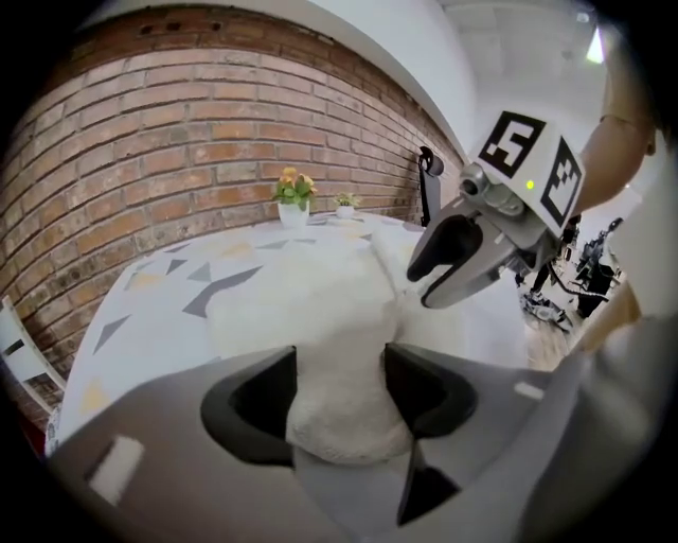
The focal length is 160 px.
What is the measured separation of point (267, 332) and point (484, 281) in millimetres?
196

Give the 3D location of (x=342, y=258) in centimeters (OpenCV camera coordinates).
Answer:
(0.3, -1.9, 26.4)

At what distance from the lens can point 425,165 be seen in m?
0.89

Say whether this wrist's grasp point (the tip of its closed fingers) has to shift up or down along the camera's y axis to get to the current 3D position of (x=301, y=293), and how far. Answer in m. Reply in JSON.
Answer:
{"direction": "up", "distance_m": 0.026}

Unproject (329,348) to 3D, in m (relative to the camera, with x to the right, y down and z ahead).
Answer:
(-0.009, 0.063, 0.120)

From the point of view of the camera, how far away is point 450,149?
1255 mm

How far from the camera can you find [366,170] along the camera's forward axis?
0.64 metres

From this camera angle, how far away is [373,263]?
0.824 ft

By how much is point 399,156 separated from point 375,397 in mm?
1040

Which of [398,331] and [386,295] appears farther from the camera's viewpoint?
[386,295]

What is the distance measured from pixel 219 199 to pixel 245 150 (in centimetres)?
15.0

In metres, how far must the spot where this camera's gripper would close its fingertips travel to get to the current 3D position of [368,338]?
0.03

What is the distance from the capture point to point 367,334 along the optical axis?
0.459 feet

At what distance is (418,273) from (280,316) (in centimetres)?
16.1

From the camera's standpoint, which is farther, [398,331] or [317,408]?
[398,331]

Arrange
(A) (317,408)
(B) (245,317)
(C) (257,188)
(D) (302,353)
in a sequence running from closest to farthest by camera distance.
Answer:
(A) (317,408), (D) (302,353), (B) (245,317), (C) (257,188)

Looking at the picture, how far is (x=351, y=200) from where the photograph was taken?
1.643 feet

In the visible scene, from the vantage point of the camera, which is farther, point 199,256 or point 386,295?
point 199,256

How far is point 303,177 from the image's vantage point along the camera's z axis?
33.6 cm

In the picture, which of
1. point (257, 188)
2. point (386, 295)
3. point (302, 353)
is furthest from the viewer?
point (257, 188)

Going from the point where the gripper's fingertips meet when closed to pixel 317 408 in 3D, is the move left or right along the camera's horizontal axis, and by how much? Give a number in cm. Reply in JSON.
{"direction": "left", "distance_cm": 2.1}

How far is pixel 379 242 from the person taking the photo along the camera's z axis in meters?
0.33

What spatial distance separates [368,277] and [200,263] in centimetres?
28.8

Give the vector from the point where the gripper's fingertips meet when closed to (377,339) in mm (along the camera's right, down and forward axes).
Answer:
(25, 10, 24)

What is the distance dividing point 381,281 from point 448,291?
9.0 centimetres

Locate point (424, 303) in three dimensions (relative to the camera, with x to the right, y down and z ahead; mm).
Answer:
(85, 35, 151)

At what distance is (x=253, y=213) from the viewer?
42.0 cm
